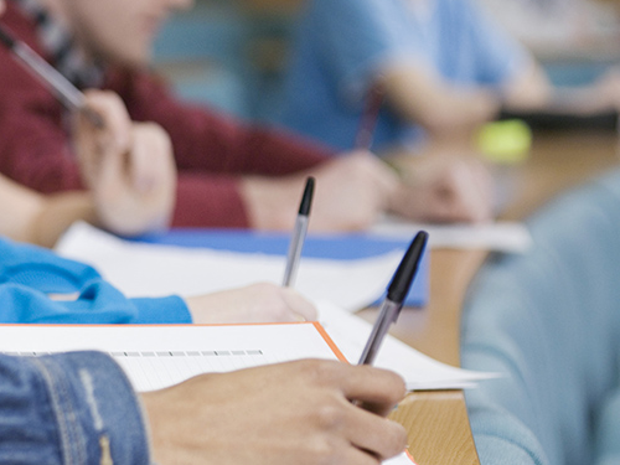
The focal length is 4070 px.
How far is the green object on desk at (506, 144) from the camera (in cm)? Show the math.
Endpoints: (475, 140), (532, 140)
Actual span: about 6.3 cm
Span in pixels = 532 - 475 = 57 px
Depth = focal length * actual span / span in pixels = 4070 * 6.3 / 57 = 449.8 cm
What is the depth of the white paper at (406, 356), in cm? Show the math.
Endpoints: (315, 301), (496, 378)
Actual span: about 14.8 cm
Span in pixels = sqrt((496 - 315)^2 + (378 - 301)^2) = 197 px
Depth = focal length * actual span / span in pixels = 4070 * 14.8 / 197 = 305.8 cm
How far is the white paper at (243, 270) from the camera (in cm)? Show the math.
Endpoints: (57, 252), (389, 281)
Actual span: about 27.3 cm
Span in pixels = sqrt((389 - 57)^2 + (281 - 252)^2) = 333 px
Depth = focal length * actual span / span in pixels = 4070 * 27.3 / 333 = 333.7 cm
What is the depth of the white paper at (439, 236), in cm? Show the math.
Endpoints: (367, 231), (530, 237)
Actual span: about 14.3 cm
Span in pixels = sqrt((530 - 367)^2 + (237 - 231)^2) = 163 px
Depth = focal length * actual span / span in pixels = 4070 * 14.3 / 163 = 357.1 cm
